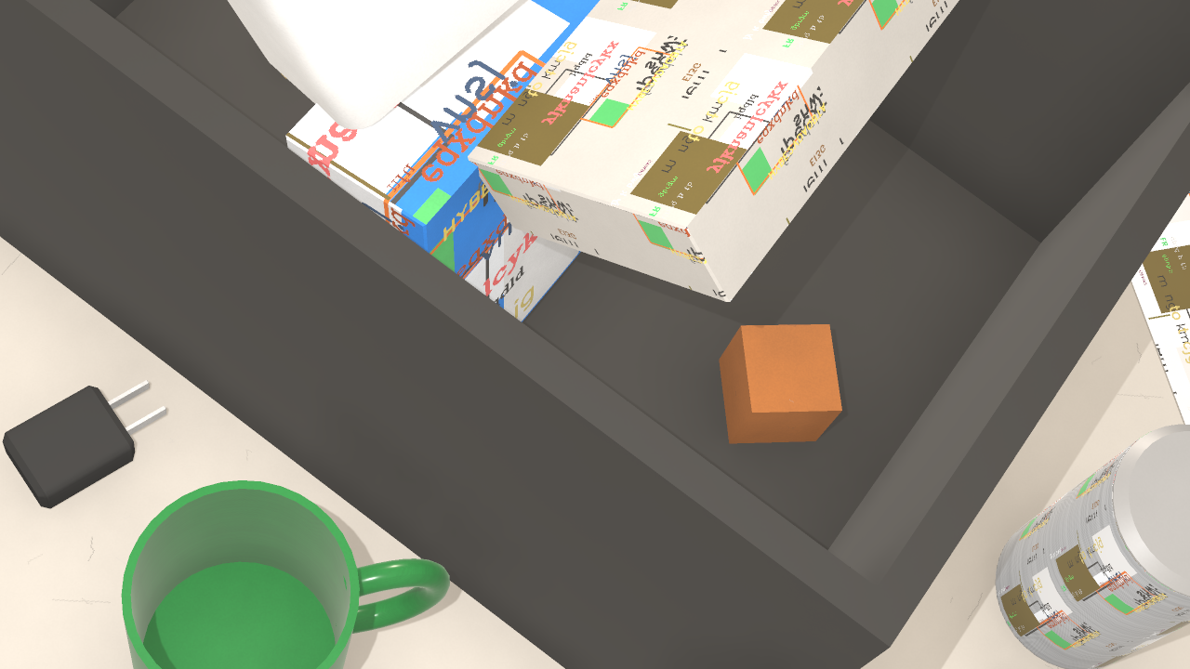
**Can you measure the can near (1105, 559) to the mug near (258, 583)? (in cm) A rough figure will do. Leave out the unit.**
32

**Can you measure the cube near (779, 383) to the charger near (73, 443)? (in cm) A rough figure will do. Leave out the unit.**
27

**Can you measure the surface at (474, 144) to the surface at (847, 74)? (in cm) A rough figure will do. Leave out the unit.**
13

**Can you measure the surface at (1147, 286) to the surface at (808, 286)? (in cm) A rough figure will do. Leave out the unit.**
93

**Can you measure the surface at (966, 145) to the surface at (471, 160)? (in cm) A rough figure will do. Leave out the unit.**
28

